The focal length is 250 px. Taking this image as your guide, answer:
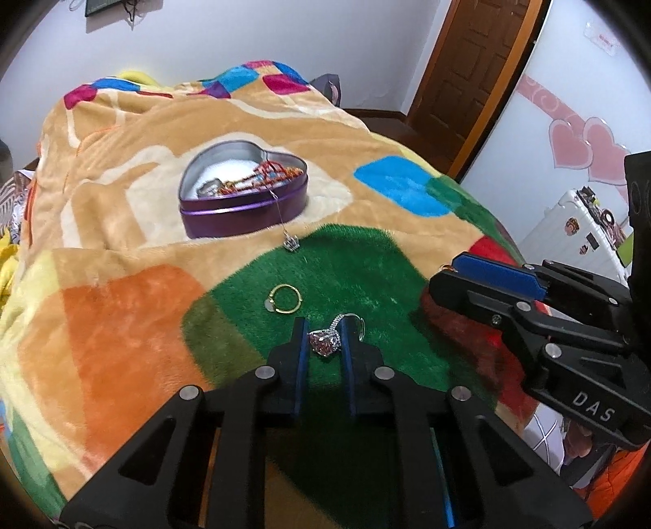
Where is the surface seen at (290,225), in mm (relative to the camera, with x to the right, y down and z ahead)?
(-26, -26, 177)

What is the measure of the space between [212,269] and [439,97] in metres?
2.090

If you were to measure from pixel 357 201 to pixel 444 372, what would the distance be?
15.1cm

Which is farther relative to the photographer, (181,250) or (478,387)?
(181,250)

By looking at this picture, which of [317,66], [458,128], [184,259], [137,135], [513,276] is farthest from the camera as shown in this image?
[458,128]

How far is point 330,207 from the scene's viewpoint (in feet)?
0.660

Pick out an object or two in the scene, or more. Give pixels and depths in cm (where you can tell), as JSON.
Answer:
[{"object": "silver crown pendant", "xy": [290, 243], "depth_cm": 16.6}, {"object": "pink stone", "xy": [324, 342], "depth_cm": 12.7}, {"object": "wooden door", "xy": [468, 69], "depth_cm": 115.7}, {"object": "gold ring", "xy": [285, 299]}, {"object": "purple heart-shaped tin", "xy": [244, 212], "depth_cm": 15.7}, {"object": "white suitcase", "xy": [578, 228]}]

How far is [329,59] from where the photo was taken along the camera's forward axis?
3.973ft

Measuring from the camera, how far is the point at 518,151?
2.475 feet

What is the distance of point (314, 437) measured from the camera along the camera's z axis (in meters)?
0.097

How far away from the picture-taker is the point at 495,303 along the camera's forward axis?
0.090 meters

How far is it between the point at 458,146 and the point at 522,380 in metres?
1.888

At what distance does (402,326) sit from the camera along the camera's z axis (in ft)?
0.473

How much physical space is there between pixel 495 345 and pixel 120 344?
22.8 centimetres

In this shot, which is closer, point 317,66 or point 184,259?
point 184,259

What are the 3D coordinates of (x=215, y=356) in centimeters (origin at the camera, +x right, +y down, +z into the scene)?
(-5.6, 4.7, 11.2)

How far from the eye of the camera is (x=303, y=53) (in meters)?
1.108

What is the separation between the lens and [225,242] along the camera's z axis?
0.163 metres
